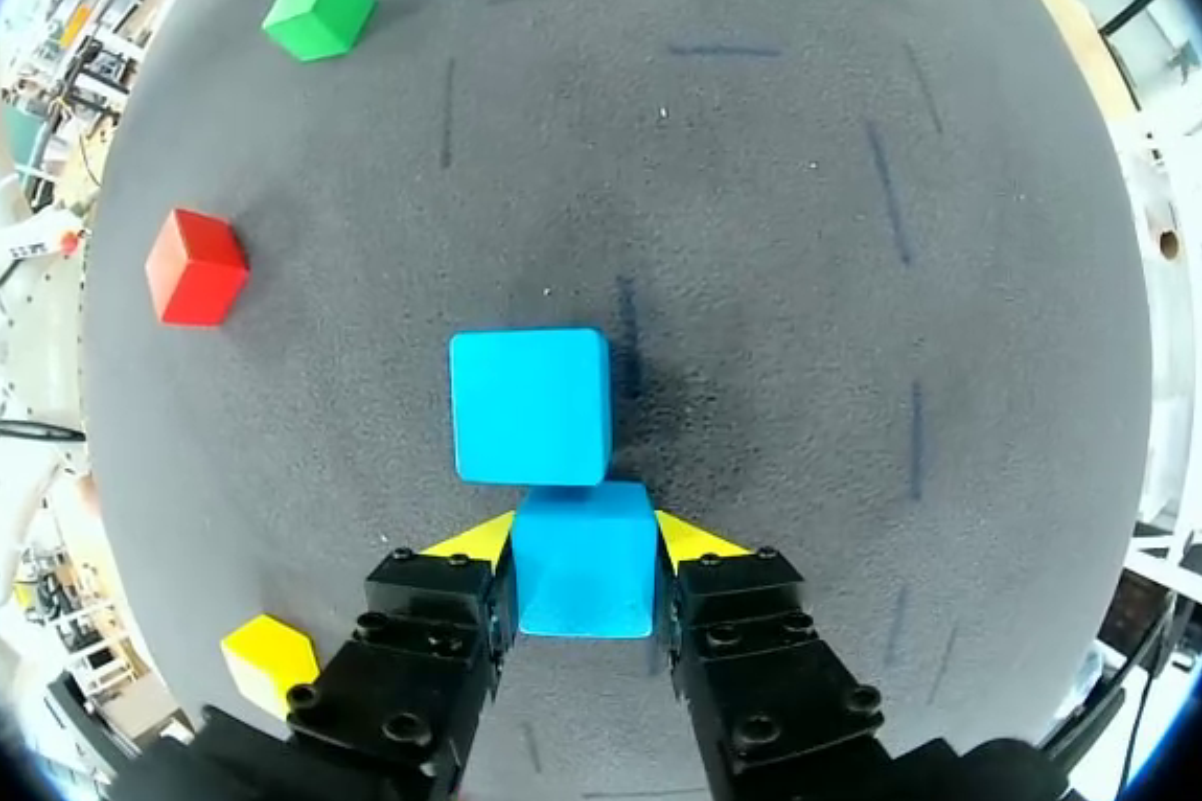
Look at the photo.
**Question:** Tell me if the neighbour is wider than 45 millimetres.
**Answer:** no

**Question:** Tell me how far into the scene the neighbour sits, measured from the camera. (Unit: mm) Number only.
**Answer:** 83

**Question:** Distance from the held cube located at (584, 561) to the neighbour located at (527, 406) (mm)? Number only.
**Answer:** 34

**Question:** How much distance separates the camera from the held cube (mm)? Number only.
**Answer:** 84

